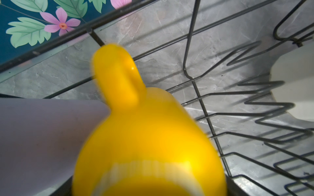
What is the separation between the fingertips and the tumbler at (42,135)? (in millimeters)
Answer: 79 mm
